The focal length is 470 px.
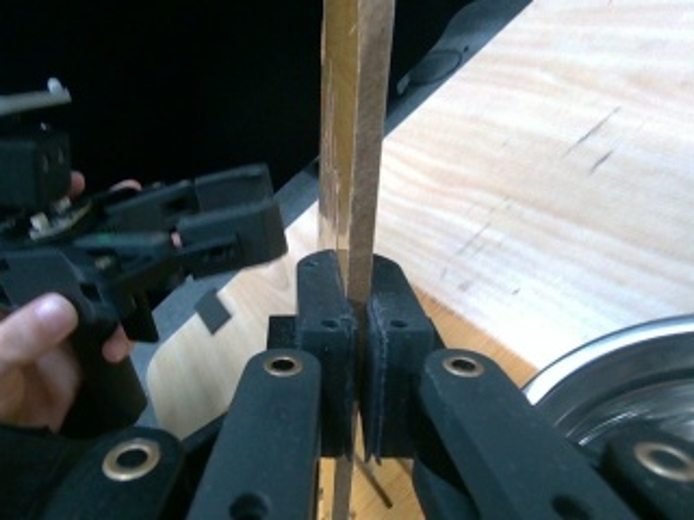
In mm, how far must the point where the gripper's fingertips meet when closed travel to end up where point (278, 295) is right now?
224

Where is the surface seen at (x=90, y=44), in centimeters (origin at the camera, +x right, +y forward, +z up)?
(-52.6, 91.5, 44.3)

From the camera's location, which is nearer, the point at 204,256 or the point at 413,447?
the point at 413,447

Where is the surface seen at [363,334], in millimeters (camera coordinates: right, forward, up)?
(3, 92, -14)

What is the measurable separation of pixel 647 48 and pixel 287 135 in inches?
41.26

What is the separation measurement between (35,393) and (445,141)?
0.964 feet

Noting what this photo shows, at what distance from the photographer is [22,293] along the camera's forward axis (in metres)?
0.171

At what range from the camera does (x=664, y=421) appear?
0.512 feet

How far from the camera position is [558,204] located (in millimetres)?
260

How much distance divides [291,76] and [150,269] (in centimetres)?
113.5

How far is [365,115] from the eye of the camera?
0.076 meters

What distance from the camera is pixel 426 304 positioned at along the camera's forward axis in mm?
253

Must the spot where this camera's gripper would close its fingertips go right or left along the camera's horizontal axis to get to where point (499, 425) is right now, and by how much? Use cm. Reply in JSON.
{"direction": "right", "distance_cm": 2.1}

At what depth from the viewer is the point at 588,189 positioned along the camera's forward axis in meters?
0.257

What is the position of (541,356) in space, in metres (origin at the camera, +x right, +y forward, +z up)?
(0.084, 0.213, -0.042)

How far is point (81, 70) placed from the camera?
36.44 inches

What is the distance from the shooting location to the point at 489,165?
30.7 cm

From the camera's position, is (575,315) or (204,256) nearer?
(204,256)

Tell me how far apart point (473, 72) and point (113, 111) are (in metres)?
0.884

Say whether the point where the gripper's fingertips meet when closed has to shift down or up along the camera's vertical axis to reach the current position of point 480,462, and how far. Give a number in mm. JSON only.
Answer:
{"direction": "down", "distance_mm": 17}

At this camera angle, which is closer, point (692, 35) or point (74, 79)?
point (692, 35)

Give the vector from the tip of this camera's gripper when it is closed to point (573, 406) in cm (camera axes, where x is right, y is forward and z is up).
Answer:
(7.4, 4.6, -4.1)

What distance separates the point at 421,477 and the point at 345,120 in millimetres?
63

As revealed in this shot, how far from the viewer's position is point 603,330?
0.679 feet

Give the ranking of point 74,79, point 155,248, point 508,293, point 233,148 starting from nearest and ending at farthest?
point 155,248 < point 508,293 < point 74,79 < point 233,148

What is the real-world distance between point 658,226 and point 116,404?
0.269 m

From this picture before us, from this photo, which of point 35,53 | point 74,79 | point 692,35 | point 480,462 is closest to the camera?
point 480,462
